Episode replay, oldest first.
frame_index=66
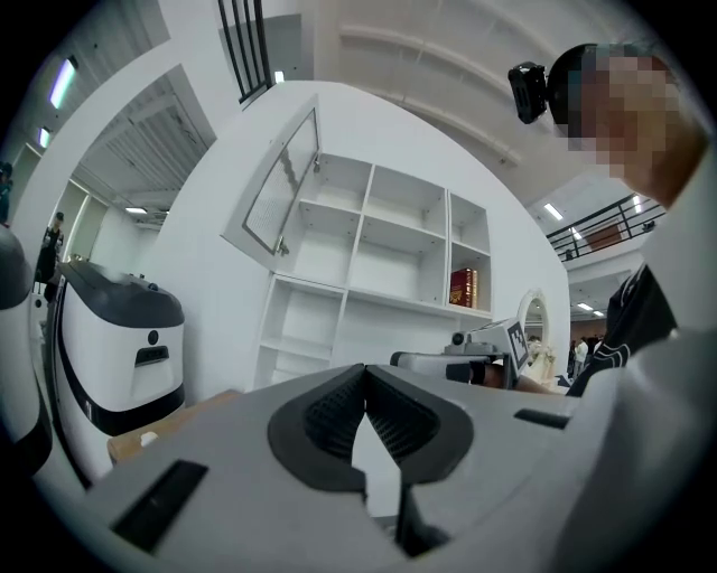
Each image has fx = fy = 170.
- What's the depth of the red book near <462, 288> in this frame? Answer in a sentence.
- In this image, the depth of the red book near <462, 288> is roughly 802 mm.
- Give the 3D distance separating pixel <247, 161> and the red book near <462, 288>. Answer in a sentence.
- The straight-line distance between pixel <247, 161> and the red book near <462, 288> is 1598 mm.
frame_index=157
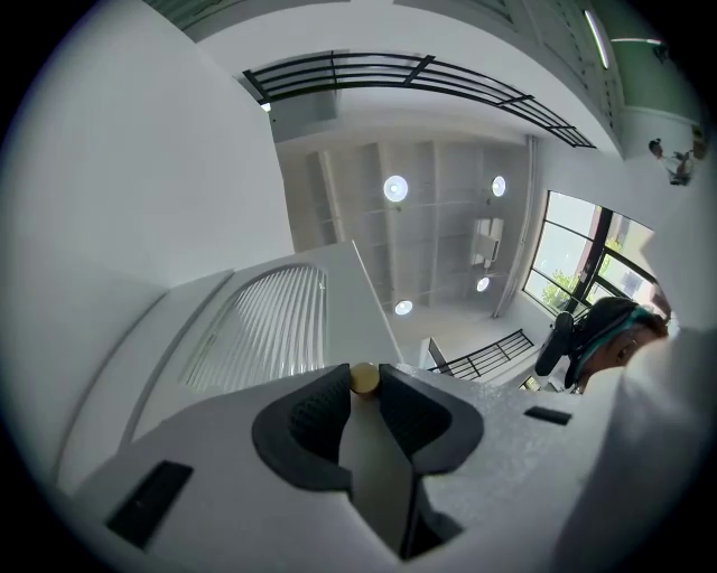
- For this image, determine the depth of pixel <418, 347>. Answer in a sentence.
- Relative to the camera, pixel <418, 347> sits at a depth of 5945 mm.
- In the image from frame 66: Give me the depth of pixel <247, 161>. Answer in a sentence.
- From where the picture was taken, pixel <247, 161> is about 900 mm away.
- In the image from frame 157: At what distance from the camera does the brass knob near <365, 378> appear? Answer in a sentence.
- By my estimate, the brass knob near <365, 378> is 101 mm from the camera.
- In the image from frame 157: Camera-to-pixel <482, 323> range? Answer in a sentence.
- The distance between the camera and pixel <482, 323> comes out to 5616 mm.
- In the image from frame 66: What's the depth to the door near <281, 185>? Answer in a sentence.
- From the lens, the door near <281, 185> is about 465 mm away.
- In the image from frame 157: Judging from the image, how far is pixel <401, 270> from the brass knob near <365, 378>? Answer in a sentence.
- Going straight from pixel <401, 270> to the brass knob near <365, 378> covers 5323 mm.
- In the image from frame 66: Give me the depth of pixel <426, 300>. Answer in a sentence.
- The picture puts pixel <426, 300> at a depth of 784 mm.
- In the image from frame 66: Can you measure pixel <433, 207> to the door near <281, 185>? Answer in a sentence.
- The segment joining pixel <433, 207> and the door near <281, 185> has a length of 802 mm.
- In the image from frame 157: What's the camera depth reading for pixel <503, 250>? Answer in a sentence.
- Pixel <503, 250> is at a depth of 4566 mm.
